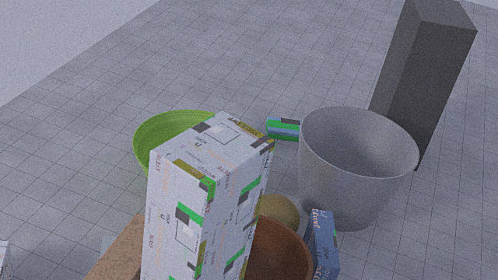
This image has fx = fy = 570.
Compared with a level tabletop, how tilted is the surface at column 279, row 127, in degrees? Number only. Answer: 2
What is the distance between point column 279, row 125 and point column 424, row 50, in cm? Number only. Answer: 22.2
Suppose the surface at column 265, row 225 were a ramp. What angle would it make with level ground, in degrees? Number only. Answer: 88
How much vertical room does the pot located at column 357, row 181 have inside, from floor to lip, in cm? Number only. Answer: 9.7
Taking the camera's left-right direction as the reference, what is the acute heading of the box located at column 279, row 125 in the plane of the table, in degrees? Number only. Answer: 0
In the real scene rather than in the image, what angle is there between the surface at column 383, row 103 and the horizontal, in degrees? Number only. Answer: 90
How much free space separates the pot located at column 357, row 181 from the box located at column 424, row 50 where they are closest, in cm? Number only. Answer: 3.6
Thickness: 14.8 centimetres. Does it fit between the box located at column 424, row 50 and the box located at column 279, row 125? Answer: nope
